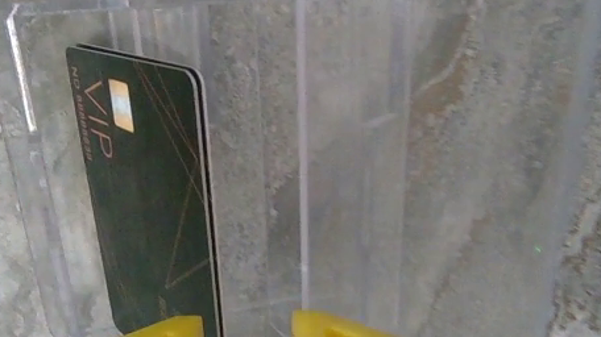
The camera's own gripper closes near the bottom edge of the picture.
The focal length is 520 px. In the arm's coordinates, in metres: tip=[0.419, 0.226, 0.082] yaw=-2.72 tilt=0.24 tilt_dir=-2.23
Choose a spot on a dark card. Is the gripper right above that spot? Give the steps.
Dark card: pixel (137, 104)
Going straight down, the gripper lands at: (232, 290)
Offset right in the picture ≈ -0.015 m
Offset up in the picture ≈ 0.037 m
Picture right, in the arm's axes = (cos(yaw), sin(yaw)) = (cos(-2.72), sin(-2.72)) = (-0.912, -0.409)
Picture up, in the arm's axes = (-sin(yaw), cos(yaw)) = (0.409, -0.912)
Move = offset right × picture right + offset up × picture up = -0.015 × (-0.912, -0.409) + 0.037 × (0.409, -0.912) = (0.029, -0.028) m
Goal = tip + move = (0.419, 0.226) + (0.029, -0.028) = (0.448, 0.198) m
Length of the move = √(0.029² + (-0.028)²) = 0.040 m
Lined up (within 0.02 m)? 0.040 ≥ 0.02, so no
